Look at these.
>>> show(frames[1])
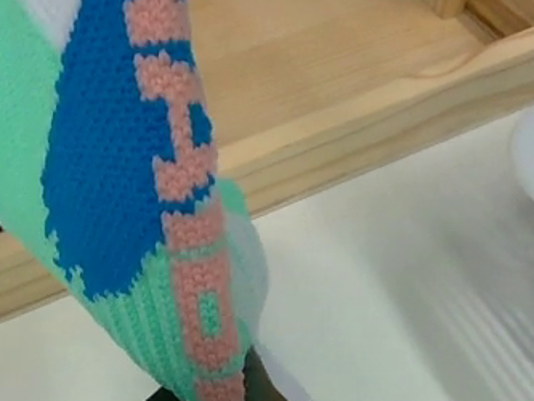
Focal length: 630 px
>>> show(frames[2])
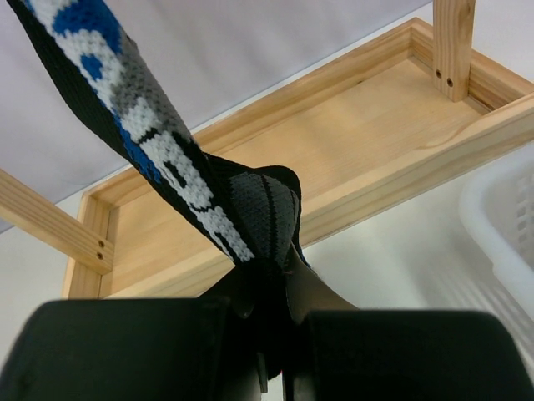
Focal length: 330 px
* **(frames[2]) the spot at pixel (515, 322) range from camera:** 9.7 inches
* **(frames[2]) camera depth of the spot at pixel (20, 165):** 23.8 inches
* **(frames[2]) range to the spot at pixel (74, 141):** 23.6 inches
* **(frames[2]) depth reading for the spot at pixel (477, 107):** 14.7 inches
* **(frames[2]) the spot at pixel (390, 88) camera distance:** 17.8 inches
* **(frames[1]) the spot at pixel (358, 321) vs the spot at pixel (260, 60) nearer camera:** the spot at pixel (358, 321)
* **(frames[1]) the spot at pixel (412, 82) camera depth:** 14.6 inches
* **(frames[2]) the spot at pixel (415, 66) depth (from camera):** 18.1 inches
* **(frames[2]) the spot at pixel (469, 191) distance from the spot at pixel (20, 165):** 28.3 inches
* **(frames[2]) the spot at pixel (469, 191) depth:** 8.4 inches
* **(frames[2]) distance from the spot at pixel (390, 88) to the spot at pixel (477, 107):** 4.6 inches
